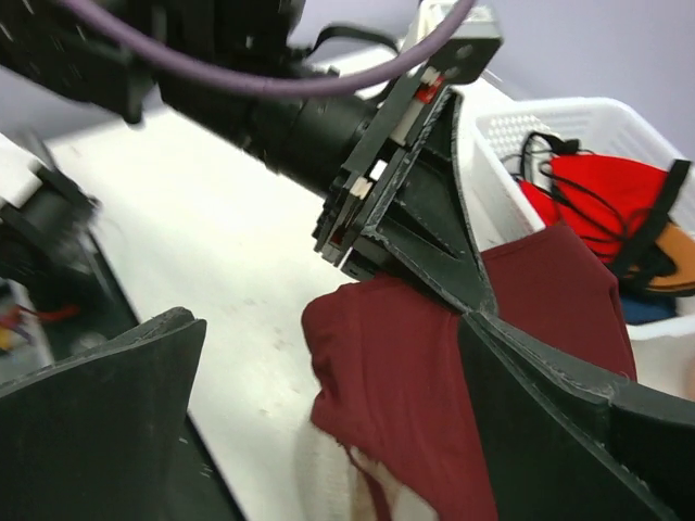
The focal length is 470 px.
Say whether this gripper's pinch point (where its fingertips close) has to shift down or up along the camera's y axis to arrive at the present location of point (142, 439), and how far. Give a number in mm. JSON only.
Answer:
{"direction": "down", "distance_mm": 21}

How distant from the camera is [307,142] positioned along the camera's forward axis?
0.230 m

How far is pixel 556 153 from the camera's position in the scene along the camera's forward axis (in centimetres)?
63.3

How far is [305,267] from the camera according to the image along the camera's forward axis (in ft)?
1.830

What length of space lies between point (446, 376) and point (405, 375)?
0.020 meters

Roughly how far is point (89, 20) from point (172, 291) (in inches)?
13.96

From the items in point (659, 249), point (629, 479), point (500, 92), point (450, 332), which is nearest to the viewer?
point (629, 479)

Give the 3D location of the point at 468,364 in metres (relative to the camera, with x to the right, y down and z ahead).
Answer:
(0.036, 0.031, 0.140)

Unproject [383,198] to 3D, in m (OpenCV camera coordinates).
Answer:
(0.017, -0.029, 0.217)

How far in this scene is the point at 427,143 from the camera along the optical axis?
0.240m

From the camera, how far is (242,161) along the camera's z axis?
2.143ft

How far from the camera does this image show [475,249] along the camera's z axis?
23.5 centimetres

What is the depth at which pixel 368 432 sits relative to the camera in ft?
0.630

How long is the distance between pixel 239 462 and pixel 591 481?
0.398 m

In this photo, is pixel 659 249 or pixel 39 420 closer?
pixel 39 420

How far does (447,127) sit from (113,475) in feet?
0.697

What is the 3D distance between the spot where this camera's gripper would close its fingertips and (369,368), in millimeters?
68

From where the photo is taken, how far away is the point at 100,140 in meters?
0.645

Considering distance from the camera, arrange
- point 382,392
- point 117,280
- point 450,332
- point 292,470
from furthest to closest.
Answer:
point 117,280, point 292,470, point 450,332, point 382,392

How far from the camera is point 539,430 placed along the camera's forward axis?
3.63 inches

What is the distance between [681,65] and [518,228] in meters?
0.337

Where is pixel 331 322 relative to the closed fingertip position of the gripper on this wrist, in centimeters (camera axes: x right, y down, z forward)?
(-0.1, 1.0, 6.6)

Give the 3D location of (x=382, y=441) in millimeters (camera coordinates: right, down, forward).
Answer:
(14, 74, 193)

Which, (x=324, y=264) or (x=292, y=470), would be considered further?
(x=324, y=264)

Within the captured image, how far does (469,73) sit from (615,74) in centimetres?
55.0

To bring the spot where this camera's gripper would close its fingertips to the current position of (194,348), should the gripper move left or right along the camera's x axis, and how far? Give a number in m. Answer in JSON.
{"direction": "left", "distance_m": 0.039}

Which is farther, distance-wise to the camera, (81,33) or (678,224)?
(678,224)
